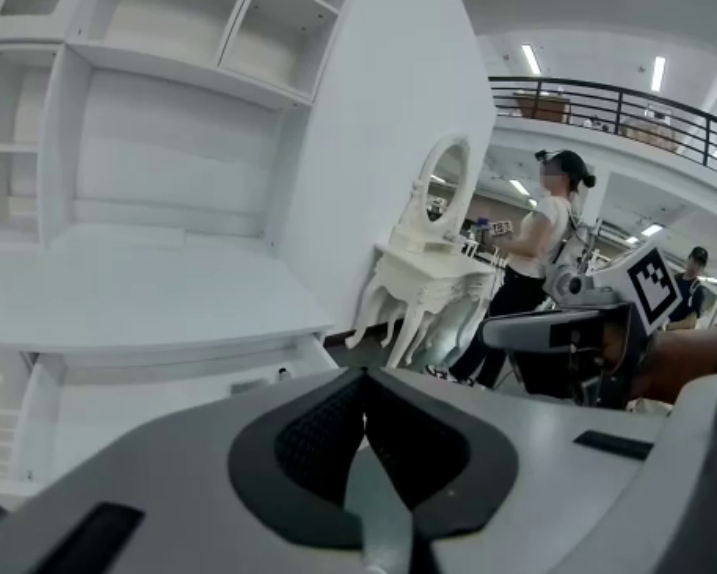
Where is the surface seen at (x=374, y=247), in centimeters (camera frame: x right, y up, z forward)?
(9.5, 24.1, 141.2)

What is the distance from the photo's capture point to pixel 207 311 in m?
0.44

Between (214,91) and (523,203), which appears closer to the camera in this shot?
(214,91)

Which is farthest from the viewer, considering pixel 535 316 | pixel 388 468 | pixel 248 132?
pixel 248 132

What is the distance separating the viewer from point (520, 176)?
13.428 feet

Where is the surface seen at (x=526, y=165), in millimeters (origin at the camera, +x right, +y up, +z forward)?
(3399, 2340, 3755)

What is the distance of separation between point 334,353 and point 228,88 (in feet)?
4.99

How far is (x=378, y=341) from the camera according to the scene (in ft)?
6.06

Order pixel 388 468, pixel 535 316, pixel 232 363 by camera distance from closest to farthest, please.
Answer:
pixel 388 468
pixel 535 316
pixel 232 363

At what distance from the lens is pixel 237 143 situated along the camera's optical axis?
0.70 m

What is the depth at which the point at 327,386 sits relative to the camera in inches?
3.70

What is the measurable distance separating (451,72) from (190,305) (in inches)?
69.69

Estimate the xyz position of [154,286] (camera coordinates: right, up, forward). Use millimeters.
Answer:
(-448, -13, 433)

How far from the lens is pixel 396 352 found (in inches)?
53.50

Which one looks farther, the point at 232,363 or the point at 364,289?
the point at 364,289

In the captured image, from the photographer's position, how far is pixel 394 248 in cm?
142.1

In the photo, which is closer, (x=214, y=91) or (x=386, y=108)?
(x=214, y=91)

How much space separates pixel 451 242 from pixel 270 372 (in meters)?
1.63

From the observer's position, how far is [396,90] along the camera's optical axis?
3.080ft

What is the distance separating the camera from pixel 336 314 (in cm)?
150.3

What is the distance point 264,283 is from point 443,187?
152.5cm

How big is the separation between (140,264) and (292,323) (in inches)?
16.63

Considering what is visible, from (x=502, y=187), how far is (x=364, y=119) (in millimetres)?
4822
